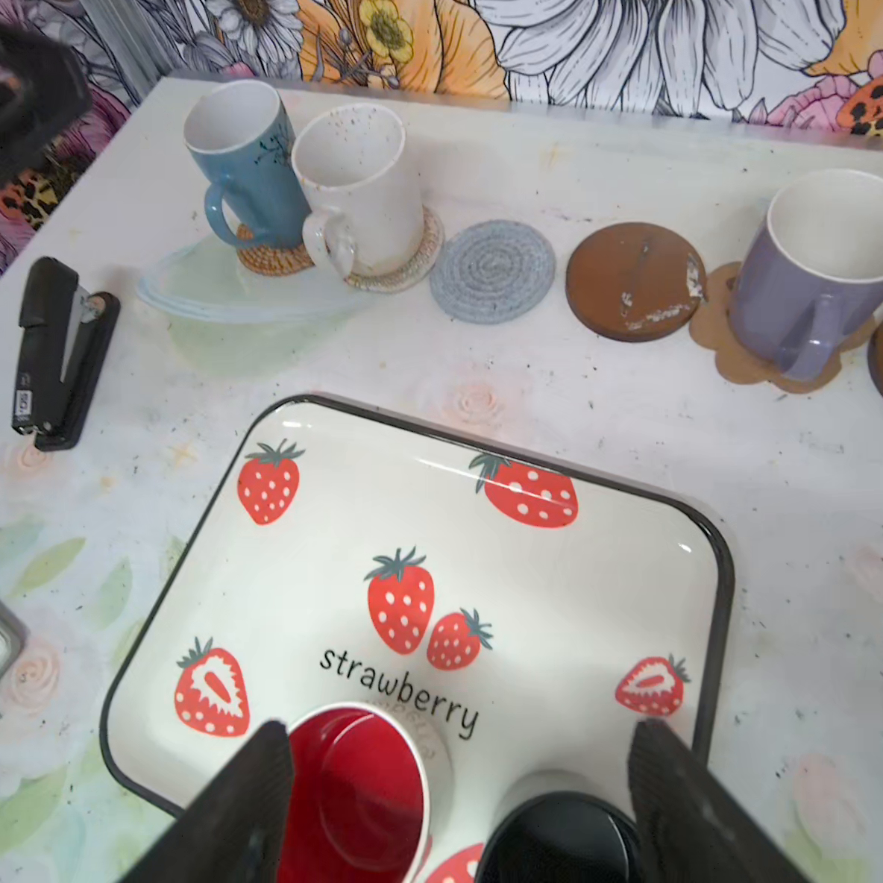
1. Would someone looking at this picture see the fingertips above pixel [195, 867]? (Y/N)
Y
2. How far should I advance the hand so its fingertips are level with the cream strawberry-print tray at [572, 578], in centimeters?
Roughly 20.1 centimeters
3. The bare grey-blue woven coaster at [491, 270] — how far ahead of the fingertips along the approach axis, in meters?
Roughly 0.400 meters
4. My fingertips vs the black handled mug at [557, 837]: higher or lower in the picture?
Higher
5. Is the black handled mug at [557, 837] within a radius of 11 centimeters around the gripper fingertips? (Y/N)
N
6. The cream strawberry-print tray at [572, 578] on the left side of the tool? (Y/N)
N
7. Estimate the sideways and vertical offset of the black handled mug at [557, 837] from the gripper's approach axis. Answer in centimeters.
Right by 5.6 centimeters and down by 20.7 centimeters
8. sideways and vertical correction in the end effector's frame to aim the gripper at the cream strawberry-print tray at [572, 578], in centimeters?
Right by 7.7 centimeters and down by 12.6 centimeters
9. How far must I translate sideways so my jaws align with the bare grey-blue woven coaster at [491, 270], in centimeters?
Right by 3.3 centimeters
